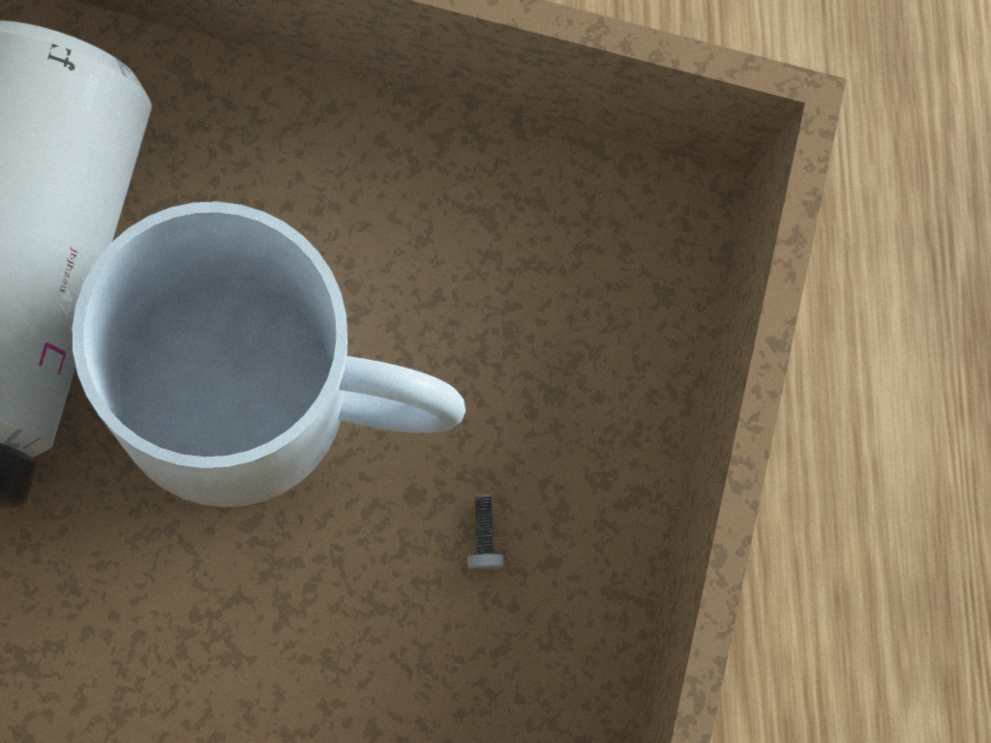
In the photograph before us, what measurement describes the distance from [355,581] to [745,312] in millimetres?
149

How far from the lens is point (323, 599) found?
561 mm

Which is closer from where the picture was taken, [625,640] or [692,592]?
[692,592]

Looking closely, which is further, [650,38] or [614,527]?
[614,527]

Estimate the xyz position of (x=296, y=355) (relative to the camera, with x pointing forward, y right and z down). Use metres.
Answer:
(0.571, -0.064, -0.005)

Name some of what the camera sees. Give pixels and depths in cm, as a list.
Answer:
- mug (232, 356): 56.9 cm

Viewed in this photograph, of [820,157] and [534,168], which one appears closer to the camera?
[820,157]

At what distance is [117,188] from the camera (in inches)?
21.24

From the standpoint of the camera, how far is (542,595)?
0.57 m

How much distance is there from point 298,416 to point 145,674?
3.68 inches

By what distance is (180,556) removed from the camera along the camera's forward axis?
55.9 cm

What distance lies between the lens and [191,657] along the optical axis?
554mm

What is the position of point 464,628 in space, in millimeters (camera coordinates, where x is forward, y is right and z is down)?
(563, -10, 82)

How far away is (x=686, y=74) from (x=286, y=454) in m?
0.17

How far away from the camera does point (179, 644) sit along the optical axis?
55.4cm

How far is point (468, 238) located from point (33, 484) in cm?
16.1

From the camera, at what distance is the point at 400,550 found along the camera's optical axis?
0.57 m

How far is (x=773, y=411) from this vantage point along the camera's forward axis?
1.679ft
